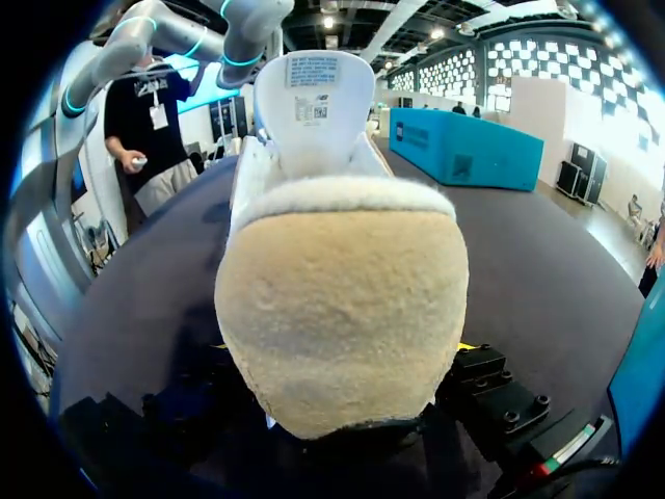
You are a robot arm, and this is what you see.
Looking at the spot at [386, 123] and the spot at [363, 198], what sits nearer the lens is the spot at [363, 198].
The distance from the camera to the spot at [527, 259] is 19.3 cm.
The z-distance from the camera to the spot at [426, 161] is 41.3 cm.
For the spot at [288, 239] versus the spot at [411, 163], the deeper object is the spot at [411, 163].
